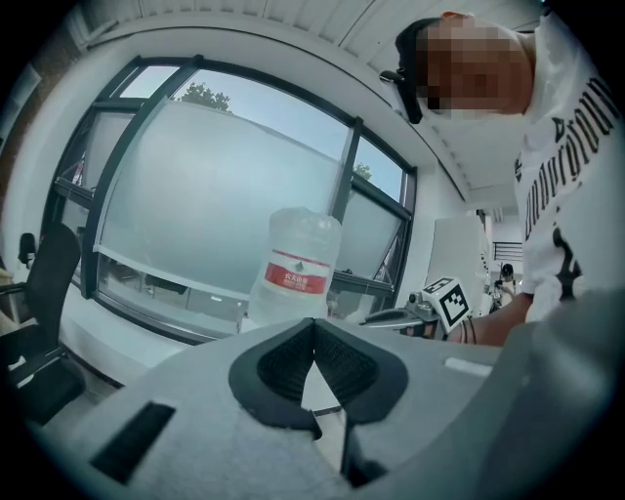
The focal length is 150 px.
Operator: What's the distance to point (438, 256) from the camera position? Answer in a sentence.
Robot: As far as I can tell, point (438, 256) is 1.083 meters from the camera.
Operator: What's farther from the viewpoint: point (227, 312) or point (444, 205)? Answer in a sentence.
Robot: Between point (227, 312) and point (444, 205), the more distant from the lens is point (444, 205).
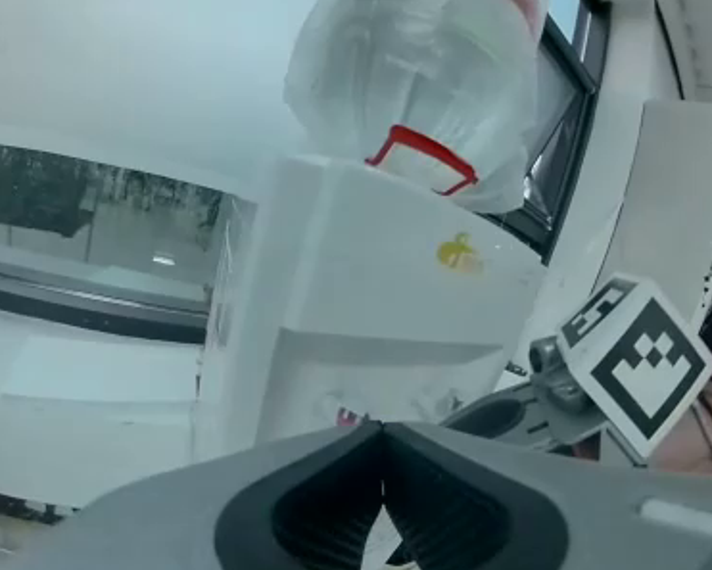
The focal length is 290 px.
Operator: What's the distance to point (219, 68) from the camera position? Answer in a sentence.
Robot: As far as I can tell, point (219, 68) is 0.571 meters from the camera.
Operator: What's farther from the viewpoint: point (423, 405) or point (260, 342)? Answer in a sentence.
Robot: Between point (423, 405) and point (260, 342), the more distant from the lens is point (423, 405).
